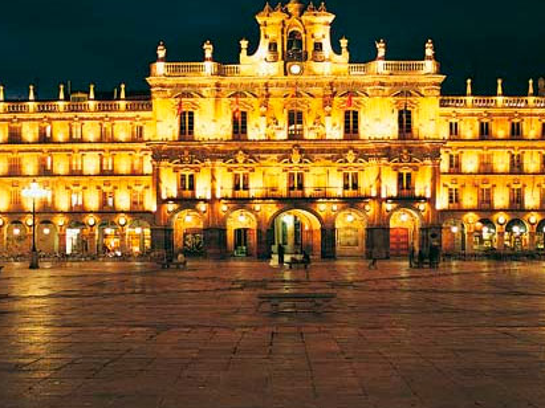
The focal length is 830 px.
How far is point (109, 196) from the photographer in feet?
249

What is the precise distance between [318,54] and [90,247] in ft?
88.7

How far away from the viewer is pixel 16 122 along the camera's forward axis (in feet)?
252

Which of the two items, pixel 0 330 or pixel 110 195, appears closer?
pixel 0 330

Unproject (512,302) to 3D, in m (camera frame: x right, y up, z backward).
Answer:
(7.34, -3.02, -24.89)

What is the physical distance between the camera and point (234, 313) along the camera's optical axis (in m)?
21.8

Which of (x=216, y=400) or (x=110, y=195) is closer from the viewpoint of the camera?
(x=216, y=400)

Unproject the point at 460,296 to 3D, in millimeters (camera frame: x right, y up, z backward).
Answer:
(6416, -3139, -27804)

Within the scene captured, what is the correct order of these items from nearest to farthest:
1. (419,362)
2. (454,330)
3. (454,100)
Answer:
1. (419,362)
2. (454,330)
3. (454,100)

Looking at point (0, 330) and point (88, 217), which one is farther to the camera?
point (88, 217)

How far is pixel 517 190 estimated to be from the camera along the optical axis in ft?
243

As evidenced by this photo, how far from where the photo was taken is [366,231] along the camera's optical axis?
68365 mm

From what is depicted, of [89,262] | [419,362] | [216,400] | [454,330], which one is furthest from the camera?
[89,262]

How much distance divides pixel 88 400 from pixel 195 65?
205 ft

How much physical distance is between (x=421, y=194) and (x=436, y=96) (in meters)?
8.50

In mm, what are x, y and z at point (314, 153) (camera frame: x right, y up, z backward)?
(3548, 4260, -68917)

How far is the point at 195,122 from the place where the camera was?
231 ft

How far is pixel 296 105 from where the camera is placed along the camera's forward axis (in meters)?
69.8

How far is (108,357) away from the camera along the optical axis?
46.1 ft

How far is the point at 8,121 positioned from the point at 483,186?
4377 cm

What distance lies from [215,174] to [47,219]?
17.4 m

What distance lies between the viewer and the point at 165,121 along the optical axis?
70.6 meters

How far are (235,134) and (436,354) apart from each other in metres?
57.0
